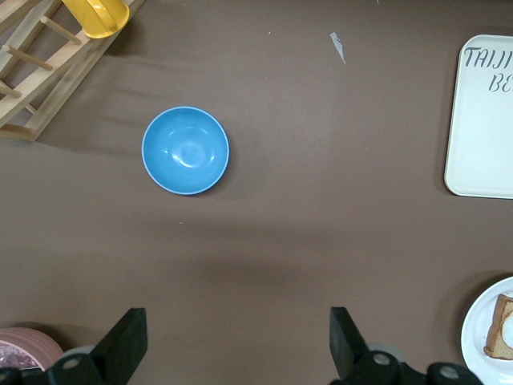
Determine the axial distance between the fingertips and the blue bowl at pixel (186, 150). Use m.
0.358 m
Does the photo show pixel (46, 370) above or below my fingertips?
below
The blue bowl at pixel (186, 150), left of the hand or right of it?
left
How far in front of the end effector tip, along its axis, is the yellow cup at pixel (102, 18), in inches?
10.6 in
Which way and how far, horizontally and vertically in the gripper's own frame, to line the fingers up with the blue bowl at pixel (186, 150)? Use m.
left: 0.110 m, up: 0.107 m
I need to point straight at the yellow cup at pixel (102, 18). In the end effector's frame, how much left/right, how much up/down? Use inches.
left: 7.8 in, up: 10.9 in
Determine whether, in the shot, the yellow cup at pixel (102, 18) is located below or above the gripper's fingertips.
above
